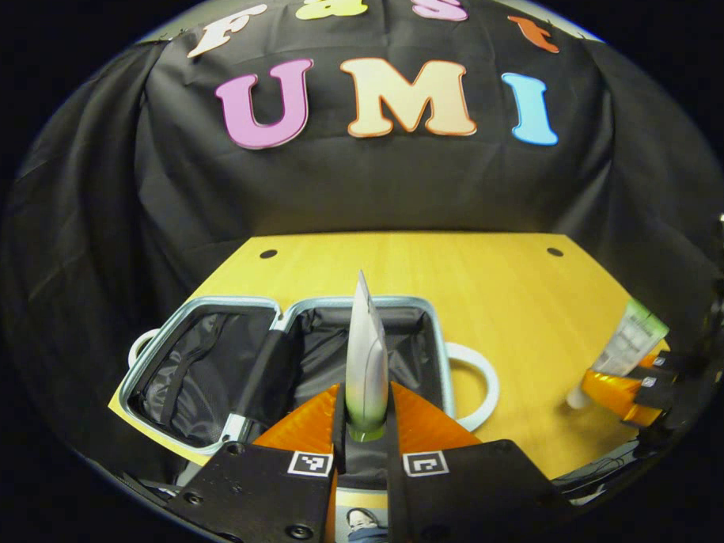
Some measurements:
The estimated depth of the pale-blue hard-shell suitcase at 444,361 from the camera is 25.8 cm.
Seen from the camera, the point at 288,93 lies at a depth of 48.5 cm.
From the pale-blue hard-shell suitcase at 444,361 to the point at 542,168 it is 71.2 cm.
